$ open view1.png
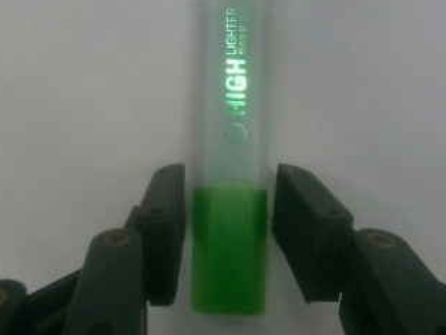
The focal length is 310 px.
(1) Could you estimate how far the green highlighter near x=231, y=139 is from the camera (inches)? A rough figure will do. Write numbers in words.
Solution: four inches
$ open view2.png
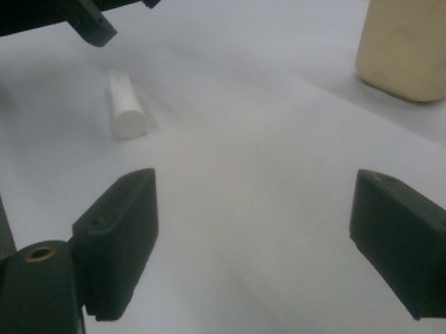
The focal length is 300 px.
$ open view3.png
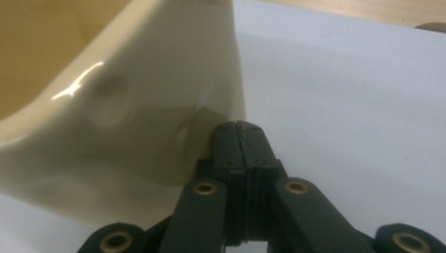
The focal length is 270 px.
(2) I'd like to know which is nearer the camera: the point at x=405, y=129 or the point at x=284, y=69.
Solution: the point at x=405, y=129
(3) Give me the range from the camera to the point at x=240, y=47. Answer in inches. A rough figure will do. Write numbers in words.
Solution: eight inches
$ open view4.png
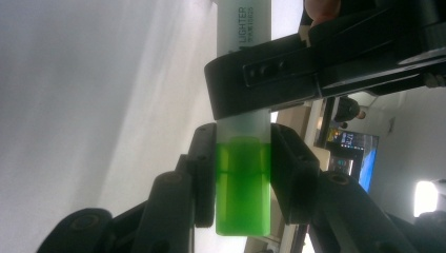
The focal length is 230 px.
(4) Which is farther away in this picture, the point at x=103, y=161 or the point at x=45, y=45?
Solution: the point at x=103, y=161
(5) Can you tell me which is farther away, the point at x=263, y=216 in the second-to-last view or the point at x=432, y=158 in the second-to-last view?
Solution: the point at x=432, y=158 in the second-to-last view
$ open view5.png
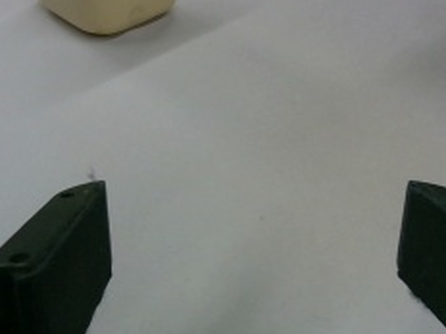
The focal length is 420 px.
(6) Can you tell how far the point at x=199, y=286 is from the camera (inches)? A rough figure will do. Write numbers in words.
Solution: seven inches
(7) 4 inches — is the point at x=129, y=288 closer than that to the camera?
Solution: no
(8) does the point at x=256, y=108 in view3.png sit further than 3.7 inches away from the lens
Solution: yes
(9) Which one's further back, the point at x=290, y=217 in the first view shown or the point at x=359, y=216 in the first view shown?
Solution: the point at x=359, y=216 in the first view shown
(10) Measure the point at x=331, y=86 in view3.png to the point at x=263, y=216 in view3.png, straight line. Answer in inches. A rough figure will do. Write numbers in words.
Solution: five inches
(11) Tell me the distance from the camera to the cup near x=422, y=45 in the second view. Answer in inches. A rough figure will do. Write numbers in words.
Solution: nine inches
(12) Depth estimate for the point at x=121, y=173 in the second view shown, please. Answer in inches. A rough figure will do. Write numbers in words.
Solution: nine inches
